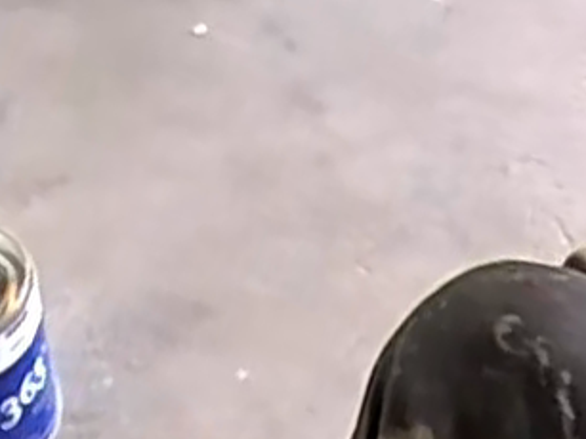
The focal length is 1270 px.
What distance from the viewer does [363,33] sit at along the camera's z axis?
59.49 inches

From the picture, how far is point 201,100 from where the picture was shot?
1417 millimetres

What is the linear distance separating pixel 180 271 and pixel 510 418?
0.744m

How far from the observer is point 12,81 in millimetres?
1432

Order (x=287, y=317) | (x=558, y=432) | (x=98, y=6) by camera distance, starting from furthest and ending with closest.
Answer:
(x=98, y=6) > (x=287, y=317) > (x=558, y=432)

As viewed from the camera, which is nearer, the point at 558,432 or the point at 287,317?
the point at 558,432

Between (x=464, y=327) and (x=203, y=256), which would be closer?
(x=464, y=327)

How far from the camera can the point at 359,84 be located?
1.425m

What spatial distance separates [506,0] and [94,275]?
0.656 meters

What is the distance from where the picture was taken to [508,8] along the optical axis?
153.0 centimetres

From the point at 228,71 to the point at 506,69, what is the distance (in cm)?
31.3

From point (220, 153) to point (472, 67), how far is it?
30.9 centimetres

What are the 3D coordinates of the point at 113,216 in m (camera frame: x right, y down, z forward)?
(-0.176, -0.002, 1.265)

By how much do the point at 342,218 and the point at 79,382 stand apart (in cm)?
31.5

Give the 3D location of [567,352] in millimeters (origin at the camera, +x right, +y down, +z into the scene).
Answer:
(103, 49, 470)

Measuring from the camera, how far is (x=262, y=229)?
1223 millimetres

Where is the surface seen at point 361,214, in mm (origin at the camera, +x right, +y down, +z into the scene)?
(68, -5, 1252)

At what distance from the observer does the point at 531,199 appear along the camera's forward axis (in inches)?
50.04

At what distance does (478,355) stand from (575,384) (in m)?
0.038

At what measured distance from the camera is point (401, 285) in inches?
46.30

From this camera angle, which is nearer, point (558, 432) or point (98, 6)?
point (558, 432)

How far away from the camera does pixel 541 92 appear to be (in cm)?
140.6

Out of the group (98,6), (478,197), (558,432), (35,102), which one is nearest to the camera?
(558,432)
